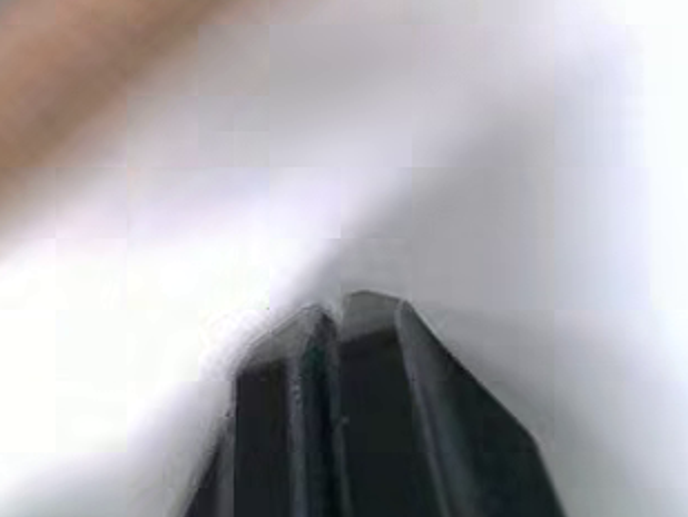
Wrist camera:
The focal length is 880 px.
[INFO] pixel (x=482, y=304) distance from viewpoint: 0.104 meters
[INFO] farther object (pixel (x=493, y=413) | pixel (x=141, y=210)): pixel (x=141, y=210)
[INFO] pixel (x=139, y=486) depth from viewpoint: 0.098 meters
[INFO] camera-to-pixel (x=482, y=88) distance: 0.116 meters
[INFO] depth to pixel (x=335, y=237): 0.108 meters
[INFO] depth reading for pixel (x=517, y=330): 0.102 meters
